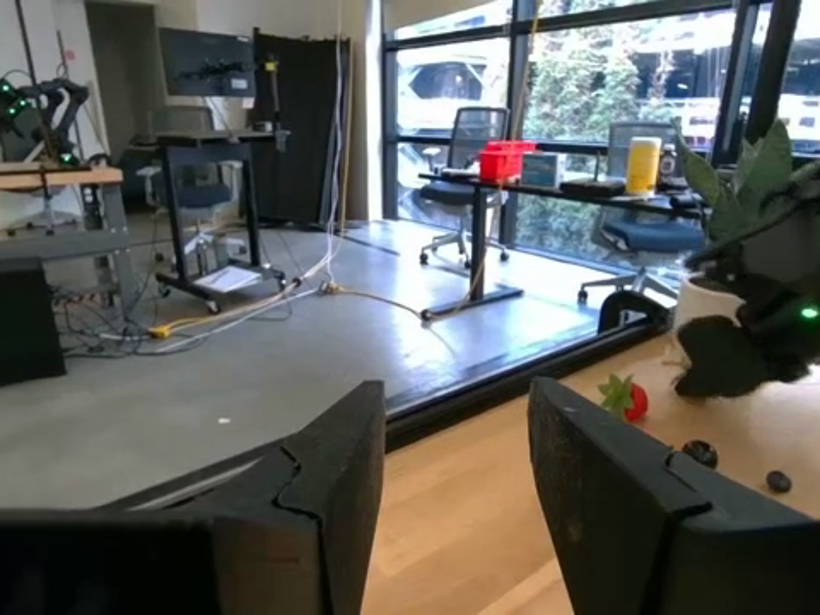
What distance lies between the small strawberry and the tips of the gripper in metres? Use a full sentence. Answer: Measured at the fingertips, my distance to the small strawberry is 0.398 m.
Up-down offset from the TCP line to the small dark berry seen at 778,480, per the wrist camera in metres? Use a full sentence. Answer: According to the wrist camera, the small dark berry seen at 778,480 sits relative to the claw's center line at 0.187 m down.
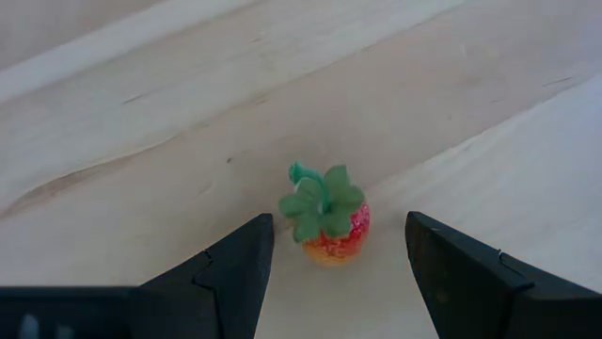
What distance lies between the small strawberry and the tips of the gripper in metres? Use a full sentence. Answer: Measured at the fingertips, my distance to the small strawberry is 0.014 m.
